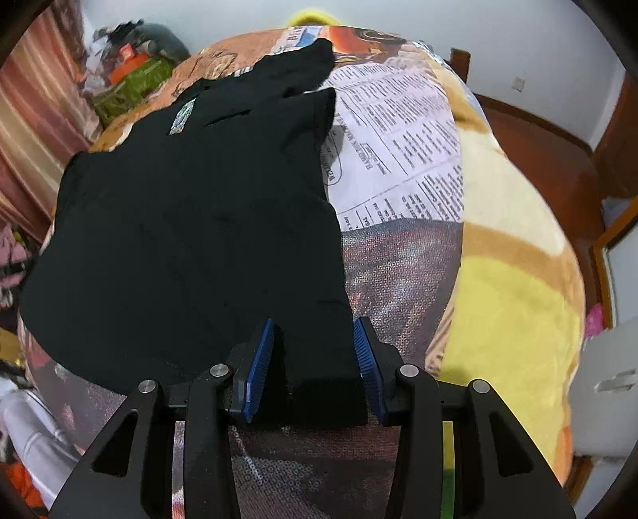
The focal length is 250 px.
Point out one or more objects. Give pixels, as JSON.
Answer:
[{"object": "green bag", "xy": [132, 84]}]

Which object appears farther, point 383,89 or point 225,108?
point 225,108

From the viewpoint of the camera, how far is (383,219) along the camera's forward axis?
13.7cm

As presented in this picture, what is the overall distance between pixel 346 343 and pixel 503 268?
0.098 meters

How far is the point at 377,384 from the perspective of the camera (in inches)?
2.77

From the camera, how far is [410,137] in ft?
0.497

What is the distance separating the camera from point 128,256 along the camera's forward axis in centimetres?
15.1

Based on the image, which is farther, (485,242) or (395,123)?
(395,123)

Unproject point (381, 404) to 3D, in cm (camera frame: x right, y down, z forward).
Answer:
(2.1, 4.2, 6.4)

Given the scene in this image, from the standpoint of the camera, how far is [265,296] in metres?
0.123

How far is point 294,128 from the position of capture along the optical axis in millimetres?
166

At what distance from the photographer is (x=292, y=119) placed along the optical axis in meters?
0.168

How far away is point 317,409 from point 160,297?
117mm

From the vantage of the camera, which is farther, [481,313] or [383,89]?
[383,89]

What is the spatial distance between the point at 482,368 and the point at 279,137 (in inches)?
7.81

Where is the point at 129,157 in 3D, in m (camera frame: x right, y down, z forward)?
(-0.239, -0.141, 0.232)

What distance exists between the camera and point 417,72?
19.5 cm

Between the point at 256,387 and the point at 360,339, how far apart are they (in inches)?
1.84
